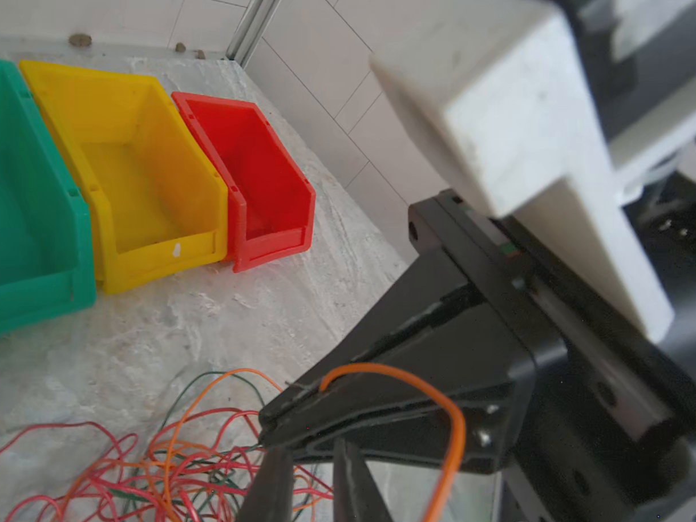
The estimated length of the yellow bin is 17.8 centimetres.
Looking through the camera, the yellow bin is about 40.3 centimetres away.
